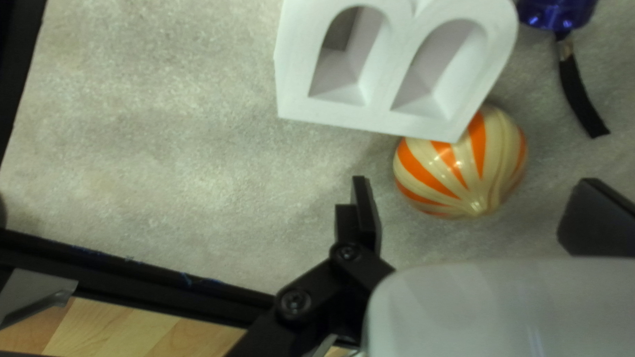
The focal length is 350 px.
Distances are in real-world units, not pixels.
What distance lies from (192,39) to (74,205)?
0.11 metres

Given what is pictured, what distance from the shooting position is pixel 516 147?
0.448ft

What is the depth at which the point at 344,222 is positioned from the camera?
129mm

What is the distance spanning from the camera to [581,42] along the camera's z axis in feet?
0.49

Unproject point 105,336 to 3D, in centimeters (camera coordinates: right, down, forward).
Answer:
(-16.4, 12.1, 27.4)

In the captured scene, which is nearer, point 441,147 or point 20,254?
point 441,147

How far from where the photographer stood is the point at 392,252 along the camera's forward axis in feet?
0.79

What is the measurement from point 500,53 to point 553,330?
7.5cm

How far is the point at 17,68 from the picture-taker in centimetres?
12.8

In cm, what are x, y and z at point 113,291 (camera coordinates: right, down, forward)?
(-11.8, 6.4, 20.4)

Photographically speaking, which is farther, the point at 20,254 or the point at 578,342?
the point at 20,254

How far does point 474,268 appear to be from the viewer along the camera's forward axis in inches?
3.12

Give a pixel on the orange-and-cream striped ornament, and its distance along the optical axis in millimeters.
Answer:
(444,179), 136 millimeters

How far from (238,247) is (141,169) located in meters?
0.08

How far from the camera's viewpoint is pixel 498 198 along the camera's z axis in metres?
0.14

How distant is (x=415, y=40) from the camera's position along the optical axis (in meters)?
0.10

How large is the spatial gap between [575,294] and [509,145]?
2.97 inches

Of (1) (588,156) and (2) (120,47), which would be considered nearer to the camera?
(2) (120,47)
